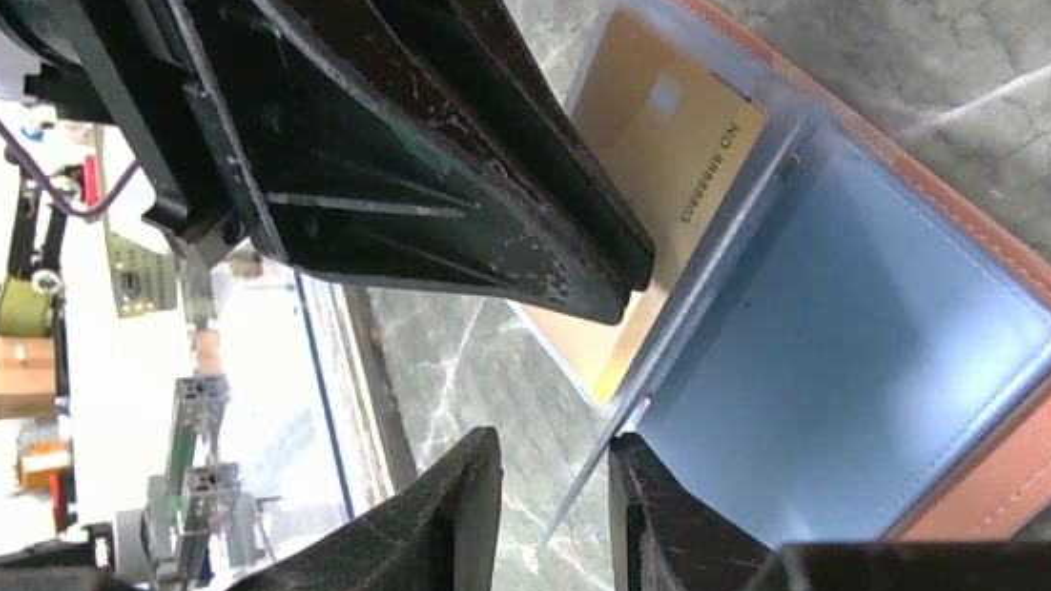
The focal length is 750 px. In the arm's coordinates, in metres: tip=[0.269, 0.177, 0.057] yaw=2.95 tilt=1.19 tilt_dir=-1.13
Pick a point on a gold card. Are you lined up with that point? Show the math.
Gold card: pixel (672, 134)
Spot straight below the gripper: (705, 424)
Error right in the picture ≈ -0.006 m
Error up in the picture ≈ 0.066 m
Picture right, in the arm's axes = (cos(yaw), sin(yaw)) = (cos(2.95), sin(2.95)) = (-0.982, 0.190)
Picture up, in the arm's axes = (-sin(yaw), cos(yaw)) = (-0.190, -0.982)
Move = error right × picture right + error up × picture up = -0.006 × (-0.982, 0.190) + 0.066 × (-0.190, -0.982) = (-0.007, -0.066) m
Goal = tip + move = (0.269, 0.177) + (-0.007, -0.066) = (0.262, 0.111) m
Distance to move = √((-0.007)² + (-0.066)²) = 0.066 m
Lined up (within 0.02 m)? 0.066 ≥ 0.02, so no
